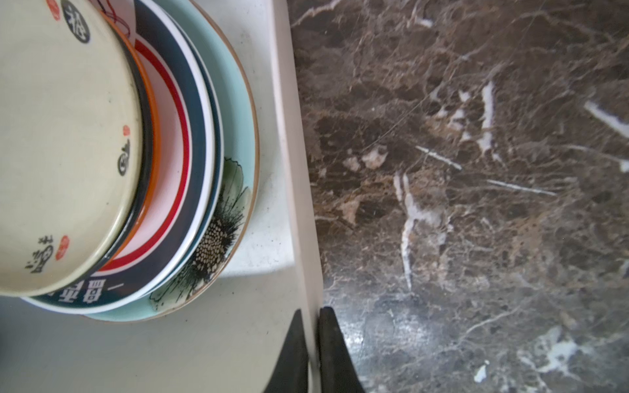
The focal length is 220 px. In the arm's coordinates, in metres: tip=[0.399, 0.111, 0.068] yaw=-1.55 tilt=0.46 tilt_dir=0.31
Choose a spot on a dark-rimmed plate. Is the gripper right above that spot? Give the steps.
Dark-rimmed plate: pixel (200, 136)
Spot straight below the gripper: (323, 272)
Offset right in the picture: about -0.059 m
Offset up in the picture: about 0.077 m
Picture right, in the arm's axes = (cos(yaw), sin(yaw)) = (cos(-1.55), sin(-1.55)) = (0.021, -1.000)
Picture up, in the arm's axes = (-sin(yaw), cos(yaw)) = (1.000, 0.021)
Move = offset right * picture right + offset up * picture up = -0.059 * (0.021, -1.000) + 0.077 * (1.000, 0.021) = (0.076, 0.061) m
Goal = tip + move = (0.399, 0.111) + (0.076, 0.061) = (0.475, 0.172) m
Length of the move = sqrt(0.076^2 + 0.061^2) = 0.097 m
Lined up (within 0.02 m)? 0.097 >= 0.02, so no
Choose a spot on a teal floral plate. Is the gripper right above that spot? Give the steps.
Teal floral plate: pixel (238, 112)
Spot straight below the gripper: (323, 272)
Offset right in the picture: about -0.044 m
Offset up in the picture: about 0.091 m
Picture right, in the arm's axes = (cos(yaw), sin(yaw)) = (cos(-1.55), sin(-1.55)) = (0.021, -1.000)
Picture up, in the arm's axes = (-sin(yaw), cos(yaw)) = (1.000, 0.021)
Move = offset right * picture right + offset up * picture up = -0.044 * (0.021, -1.000) + 0.091 * (1.000, 0.021) = (0.090, 0.046) m
Goal = tip + move = (0.399, 0.111) + (0.090, 0.046) = (0.489, 0.157) m
Length of the move = sqrt(0.090^2 + 0.046^2) = 0.101 m
Lined up (within 0.02 m)? 0.101 >= 0.02, so no
